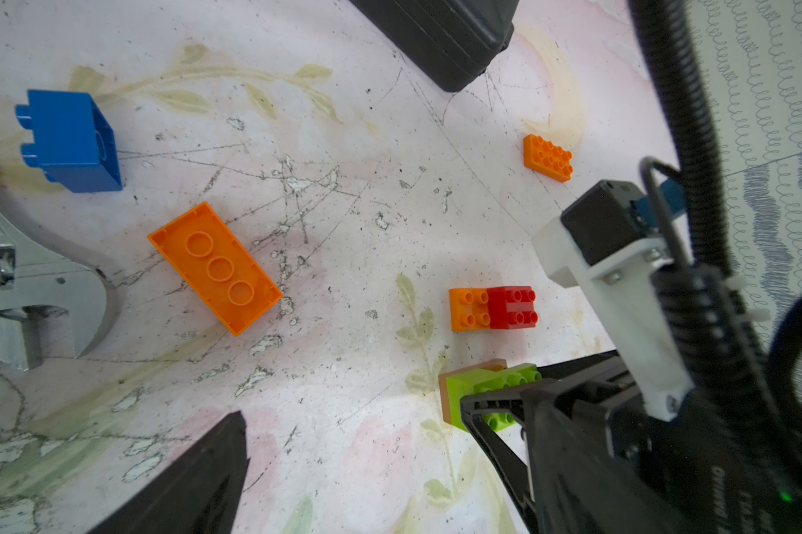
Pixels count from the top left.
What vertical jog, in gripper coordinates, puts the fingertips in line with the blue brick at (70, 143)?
7.2 centimeters up
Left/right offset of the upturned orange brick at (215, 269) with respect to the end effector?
9.4 centimeters to the left
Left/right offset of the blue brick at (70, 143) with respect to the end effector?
13.6 centimeters to the left
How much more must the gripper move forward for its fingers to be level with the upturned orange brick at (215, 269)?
Approx. 7.9 centimeters
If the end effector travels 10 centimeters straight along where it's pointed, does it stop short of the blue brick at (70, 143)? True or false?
False
